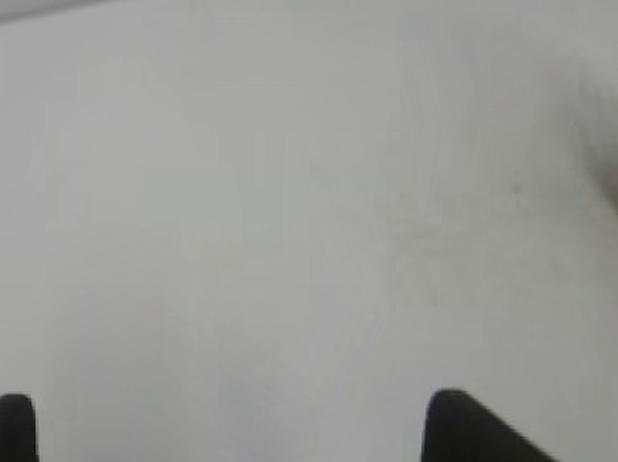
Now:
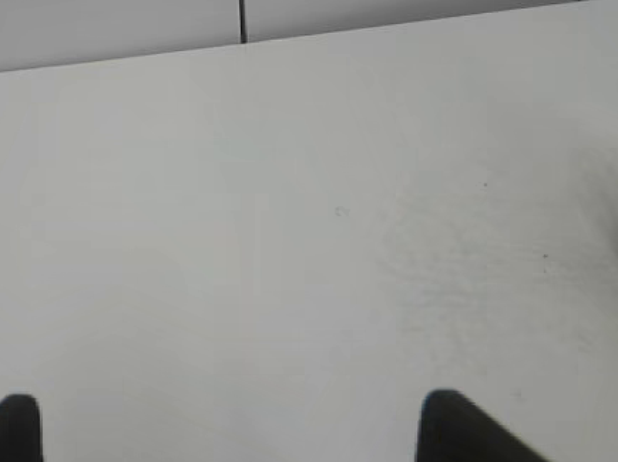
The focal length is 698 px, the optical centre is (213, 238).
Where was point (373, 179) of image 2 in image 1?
[341, 120]
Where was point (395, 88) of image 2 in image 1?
[357, 20]
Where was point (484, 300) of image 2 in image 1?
[460, 238]
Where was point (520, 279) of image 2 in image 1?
[495, 213]
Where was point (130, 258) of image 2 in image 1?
[97, 225]
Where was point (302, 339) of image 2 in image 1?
[279, 294]
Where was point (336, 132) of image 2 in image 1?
[300, 73]
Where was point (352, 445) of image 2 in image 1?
[336, 399]
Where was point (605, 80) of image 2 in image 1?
out of view
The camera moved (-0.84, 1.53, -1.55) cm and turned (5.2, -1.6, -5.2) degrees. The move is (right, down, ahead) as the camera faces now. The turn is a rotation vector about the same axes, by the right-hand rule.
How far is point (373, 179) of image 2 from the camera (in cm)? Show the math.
Same point in image 1: (341, 120)
Lens distortion: small
Corrected for the turn = (341, 120) rotated by (-5.2, 1.6, 5.2) degrees = (367, 197)
Shift in y = 197 - 179 = 18 px
Pixels from centre = 197 - 238 = -41 px
Depth = (focal length * move down - pixels from centre * move ahead) / shift = (698 * 1.53 - (-41) * (-1.55)) / 18 = (1067.94 - 63.55) / 18 = 1004.39 / 18 = 55.8 cm
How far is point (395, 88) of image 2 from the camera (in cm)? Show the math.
Same point in image 1: (357, 20)
Lens distortion: small
Corrected for the turn = (357, 20) rotated by (-5.2, 1.6, 5.2) degrees = (390, 101)
Shift in y = 101 - 88 = 13 px
Pixels from centre = 101 - 238 = -137 px
Depth = (focal length * move down - pixels from centre * move ahead) / shift = (698 * 1.53 - (-137) * (-1.55)) / 13 = (1067.94 - 212.35) / 13 = 855.59 / 13 = 65.8 cm
